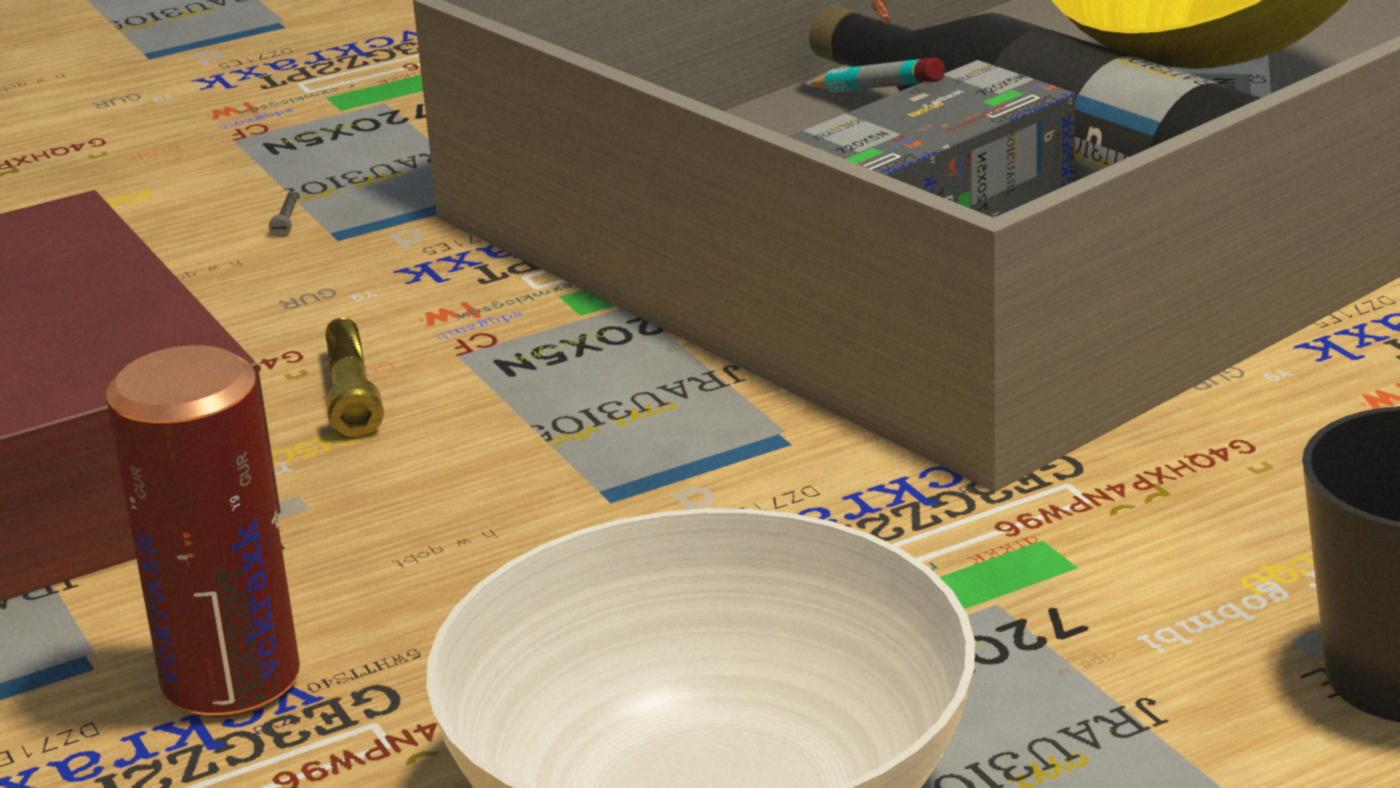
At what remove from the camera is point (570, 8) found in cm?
137.0

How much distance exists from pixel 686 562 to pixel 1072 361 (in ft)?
0.720

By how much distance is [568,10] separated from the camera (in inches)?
53.93

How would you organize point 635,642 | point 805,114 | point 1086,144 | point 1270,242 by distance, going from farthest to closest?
point 805,114, point 1086,144, point 1270,242, point 635,642

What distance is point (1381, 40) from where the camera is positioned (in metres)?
1.506

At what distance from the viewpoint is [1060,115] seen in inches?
49.91

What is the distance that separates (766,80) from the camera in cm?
148.2

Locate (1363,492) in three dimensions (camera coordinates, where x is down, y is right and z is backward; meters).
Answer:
(0.036, 0.244, -0.968)

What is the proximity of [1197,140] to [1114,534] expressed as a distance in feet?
0.573

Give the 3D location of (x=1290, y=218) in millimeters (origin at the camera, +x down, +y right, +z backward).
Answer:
(-78, 263, -1173)

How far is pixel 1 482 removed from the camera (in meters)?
1.044

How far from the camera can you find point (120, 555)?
1084mm

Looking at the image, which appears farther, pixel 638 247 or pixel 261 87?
pixel 261 87

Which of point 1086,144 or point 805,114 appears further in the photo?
point 805,114

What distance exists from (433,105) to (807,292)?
0.917ft

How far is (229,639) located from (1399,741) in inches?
16.67

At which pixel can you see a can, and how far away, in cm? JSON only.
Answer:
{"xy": [205, 529], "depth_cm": 94.2}

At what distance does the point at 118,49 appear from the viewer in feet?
5.300
